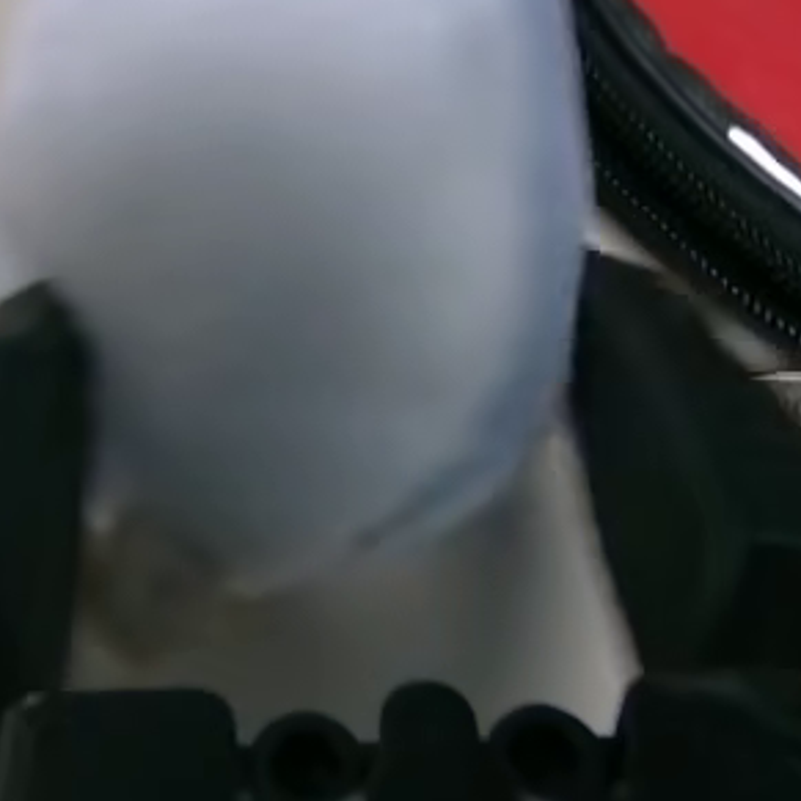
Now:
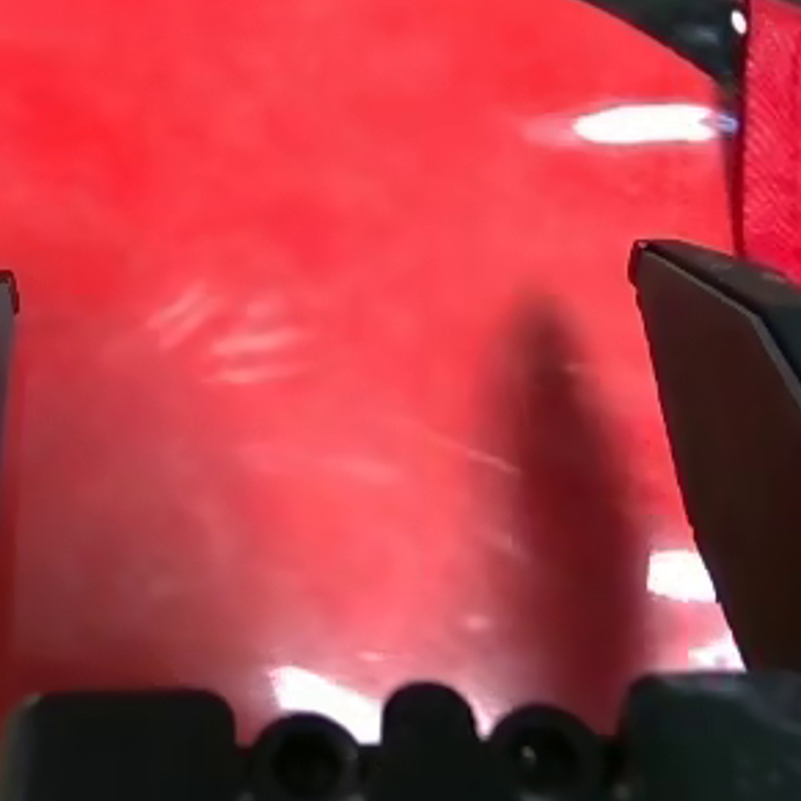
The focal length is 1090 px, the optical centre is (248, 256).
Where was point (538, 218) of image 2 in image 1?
out of view
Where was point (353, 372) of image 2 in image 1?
out of view
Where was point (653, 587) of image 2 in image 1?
out of view
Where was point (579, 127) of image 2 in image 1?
out of view
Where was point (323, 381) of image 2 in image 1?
out of view
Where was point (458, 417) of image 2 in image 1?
out of view
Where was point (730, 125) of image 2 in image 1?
out of view
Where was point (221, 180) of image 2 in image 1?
out of view
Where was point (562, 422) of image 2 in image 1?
out of view
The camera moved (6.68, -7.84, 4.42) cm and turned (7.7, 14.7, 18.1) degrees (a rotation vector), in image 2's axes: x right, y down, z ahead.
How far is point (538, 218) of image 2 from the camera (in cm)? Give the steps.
Same point in image 1: out of view, so can't triangulate
Estimated depth ≈ 16.1 cm
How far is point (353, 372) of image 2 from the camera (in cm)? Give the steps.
Same point in image 1: out of view, so can't triangulate
Estimated depth ≈ 14.8 cm
